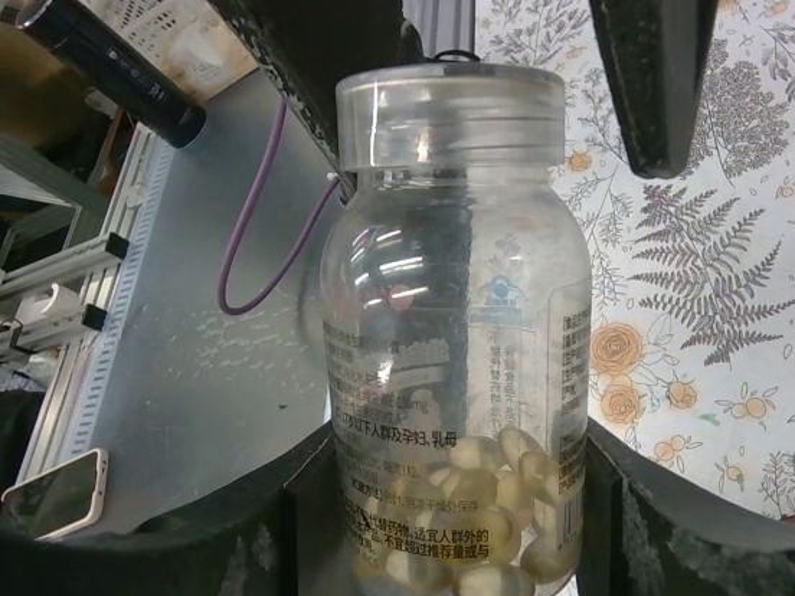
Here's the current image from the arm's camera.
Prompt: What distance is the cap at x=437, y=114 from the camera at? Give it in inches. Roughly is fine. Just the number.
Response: 3

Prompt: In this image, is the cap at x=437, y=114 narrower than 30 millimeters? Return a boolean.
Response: True

